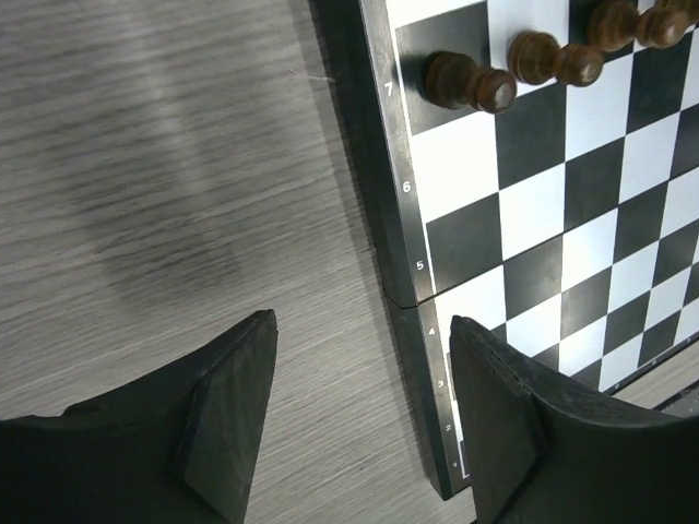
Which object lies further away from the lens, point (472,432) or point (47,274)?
point (47,274)
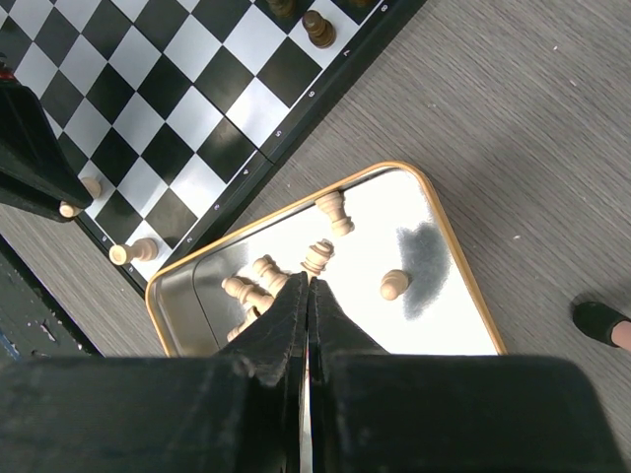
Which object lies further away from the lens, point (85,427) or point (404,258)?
point (404,258)
